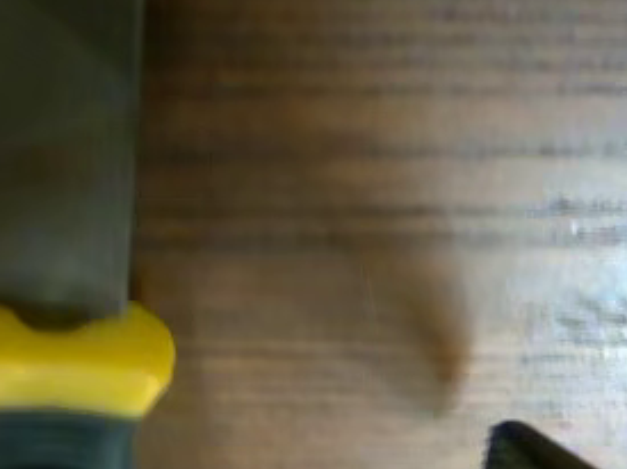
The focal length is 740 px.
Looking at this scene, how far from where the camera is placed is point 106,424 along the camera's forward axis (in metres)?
0.08

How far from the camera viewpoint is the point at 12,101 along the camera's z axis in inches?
2.68

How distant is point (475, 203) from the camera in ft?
0.29

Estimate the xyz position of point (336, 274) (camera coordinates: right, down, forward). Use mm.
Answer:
(2, 5, 91)

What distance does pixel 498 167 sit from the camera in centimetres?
8.7

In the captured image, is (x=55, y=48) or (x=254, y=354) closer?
(x=55, y=48)

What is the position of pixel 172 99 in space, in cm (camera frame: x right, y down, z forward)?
(-1.5, -1.4, 7.6)

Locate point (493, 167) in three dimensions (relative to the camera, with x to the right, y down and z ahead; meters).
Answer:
(0.020, -0.008, 0.087)

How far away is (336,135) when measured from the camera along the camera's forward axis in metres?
0.08

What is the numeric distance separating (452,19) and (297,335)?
0.04 m

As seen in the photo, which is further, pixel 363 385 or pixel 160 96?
pixel 363 385

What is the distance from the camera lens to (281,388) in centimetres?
9.9

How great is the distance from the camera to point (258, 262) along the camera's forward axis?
0.09 m

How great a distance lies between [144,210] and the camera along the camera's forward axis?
8.2 centimetres

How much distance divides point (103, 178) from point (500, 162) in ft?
0.14

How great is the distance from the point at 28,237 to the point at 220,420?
4.0 centimetres

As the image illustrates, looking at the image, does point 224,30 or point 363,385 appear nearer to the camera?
point 224,30

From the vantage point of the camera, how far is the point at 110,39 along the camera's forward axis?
67 millimetres

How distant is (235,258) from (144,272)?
0.036 feet
